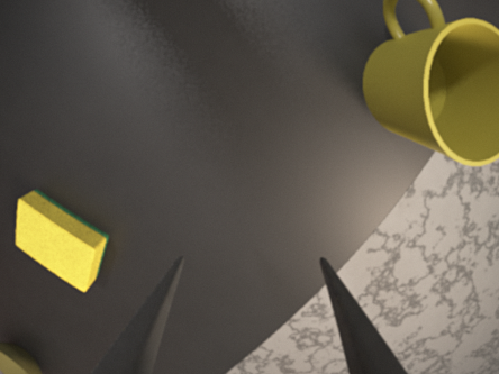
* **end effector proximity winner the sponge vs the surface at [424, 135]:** the surface at [424, 135]
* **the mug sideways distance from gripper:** 18.0 centimetres right
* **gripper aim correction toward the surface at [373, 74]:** 9.5 centimetres right, 10.7 centimetres up
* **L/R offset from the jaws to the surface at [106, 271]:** 17.6 centimetres left
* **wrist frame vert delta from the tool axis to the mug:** 11.1 centimetres up
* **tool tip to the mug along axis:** 8.3 centimetres
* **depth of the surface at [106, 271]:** 31.3 centimetres
